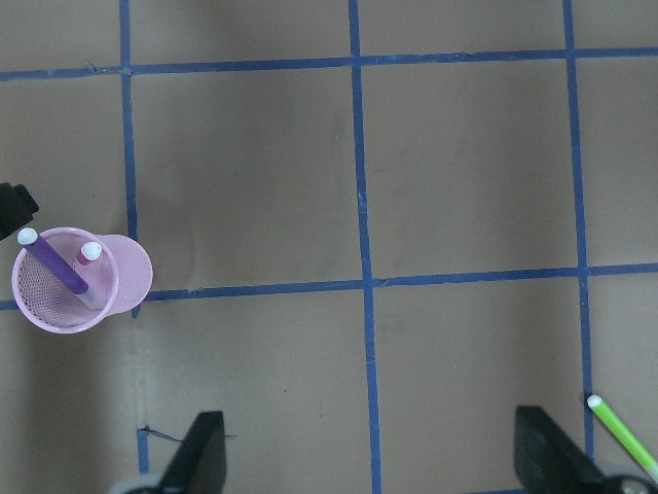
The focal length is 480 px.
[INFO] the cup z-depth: 0.441 m
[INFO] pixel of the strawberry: not in view
